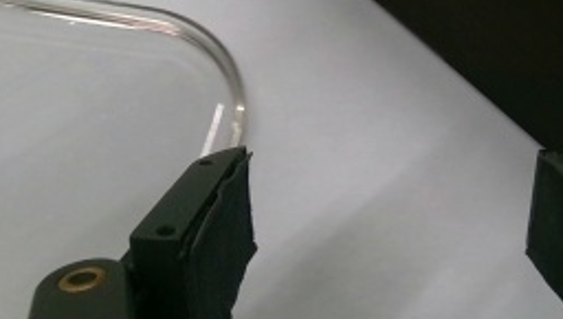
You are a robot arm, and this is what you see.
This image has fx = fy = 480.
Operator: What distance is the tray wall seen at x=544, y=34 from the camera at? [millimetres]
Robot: 111 millimetres.
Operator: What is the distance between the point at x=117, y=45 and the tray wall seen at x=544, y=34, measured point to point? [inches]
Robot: 5.2 inches.
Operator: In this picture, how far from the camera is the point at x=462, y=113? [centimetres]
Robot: 14.4 centimetres.
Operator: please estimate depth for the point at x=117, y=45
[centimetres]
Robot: 16.6 centimetres.
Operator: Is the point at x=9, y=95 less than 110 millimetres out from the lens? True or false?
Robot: False.
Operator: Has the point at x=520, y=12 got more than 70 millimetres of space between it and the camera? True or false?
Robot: True.
